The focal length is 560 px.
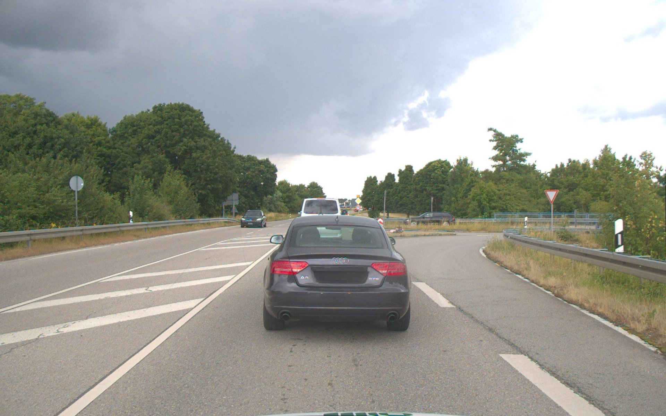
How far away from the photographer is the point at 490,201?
56247 mm

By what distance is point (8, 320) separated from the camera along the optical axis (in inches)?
294

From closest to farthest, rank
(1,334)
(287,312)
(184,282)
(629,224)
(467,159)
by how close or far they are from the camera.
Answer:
(287,312)
(1,334)
(184,282)
(629,224)
(467,159)

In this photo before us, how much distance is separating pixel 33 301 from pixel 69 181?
18.1 m

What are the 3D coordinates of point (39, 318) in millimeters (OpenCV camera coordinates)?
(-4070, 1479, 7612)

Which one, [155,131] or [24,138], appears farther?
[155,131]

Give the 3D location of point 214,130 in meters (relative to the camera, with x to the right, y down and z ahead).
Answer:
(-13.14, -7.54, 59.34)

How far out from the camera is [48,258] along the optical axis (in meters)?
16.8

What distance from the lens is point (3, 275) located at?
492 inches

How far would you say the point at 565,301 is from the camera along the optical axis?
30.8 ft

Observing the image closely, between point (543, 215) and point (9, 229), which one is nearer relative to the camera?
point (9, 229)

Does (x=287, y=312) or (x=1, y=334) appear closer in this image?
(x=287, y=312)

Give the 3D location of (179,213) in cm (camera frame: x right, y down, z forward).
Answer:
(-1241, 63, 4365)

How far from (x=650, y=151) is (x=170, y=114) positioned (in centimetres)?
6093

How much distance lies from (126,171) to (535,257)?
48743mm

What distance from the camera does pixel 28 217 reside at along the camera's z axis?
20951 mm

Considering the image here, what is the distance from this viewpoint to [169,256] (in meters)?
17.7

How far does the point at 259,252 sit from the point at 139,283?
332 inches

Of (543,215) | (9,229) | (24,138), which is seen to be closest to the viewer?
(9,229)

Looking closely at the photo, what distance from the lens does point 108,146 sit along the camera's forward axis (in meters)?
59.4

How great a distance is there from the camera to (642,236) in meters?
24.1

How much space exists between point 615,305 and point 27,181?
2224cm

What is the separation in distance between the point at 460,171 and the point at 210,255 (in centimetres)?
6265
